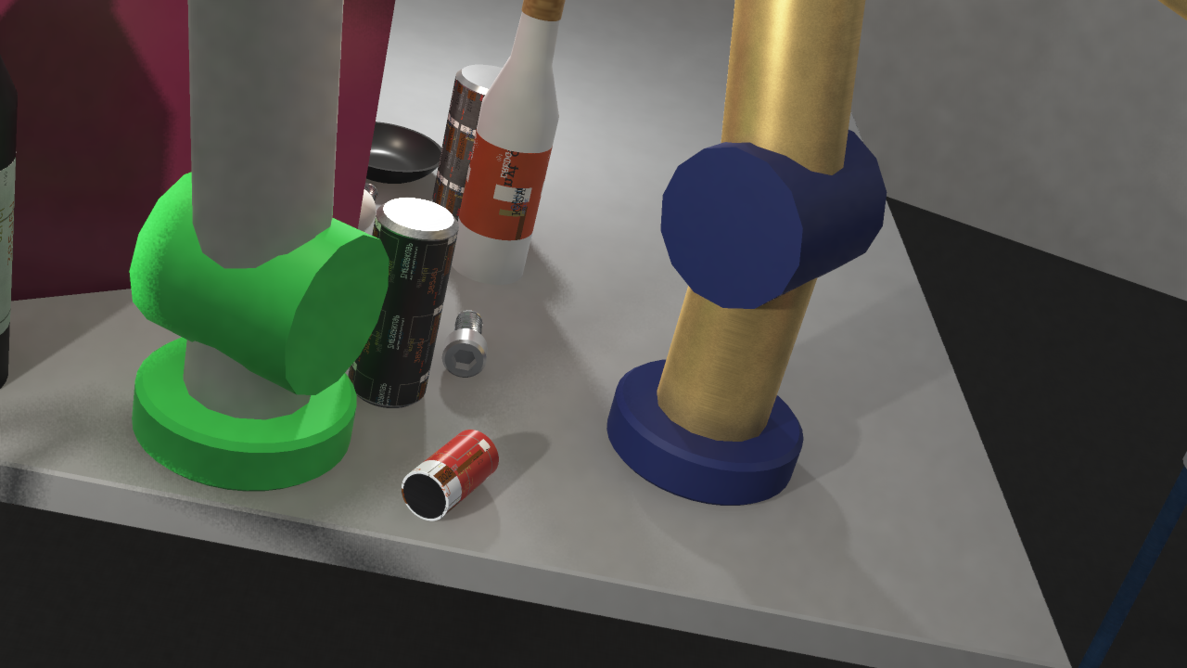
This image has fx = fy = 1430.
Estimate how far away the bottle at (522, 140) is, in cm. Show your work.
Real span ≈ 5.9 cm
Edge pixels: (475, 131), (552, 147)
Span in pixels = √((552 - 475)² + (147 - 131)²) = 79 px
Depth = focal length · real span / span in pixels = 1430 · 5.9 / 79 = 106.8 cm
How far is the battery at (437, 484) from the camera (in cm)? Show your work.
Real span ≈ 6.7 cm
Edge pixels: (409, 508), (491, 442)
Span in pixels = √((491 - 409)² + (508 - 442)²) = 105 px
Depth = focal length · real span / span in pixels = 1430 · 6.7 / 105 = 91.2 cm
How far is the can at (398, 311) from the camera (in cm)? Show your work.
Real span ≈ 14.0 cm
Edge pixels: (380, 406), (421, 199)
Span in pixels = √((421 - 380)² + (406 - 199)²) = 211 px
Depth = focal length · real span / span in pixels = 1430 · 14.0 / 211 = 94.9 cm
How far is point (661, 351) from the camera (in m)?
1.106
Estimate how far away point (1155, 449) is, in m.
3.101
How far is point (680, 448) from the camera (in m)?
0.928
